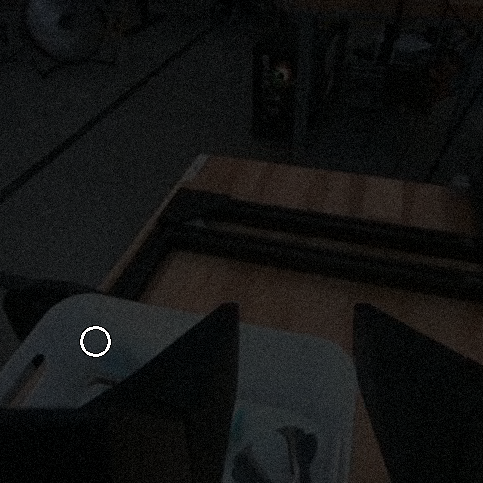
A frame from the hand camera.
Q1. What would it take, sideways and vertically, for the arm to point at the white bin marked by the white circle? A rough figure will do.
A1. 5 inches left / 4 inches down

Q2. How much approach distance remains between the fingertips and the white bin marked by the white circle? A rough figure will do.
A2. 6 inches

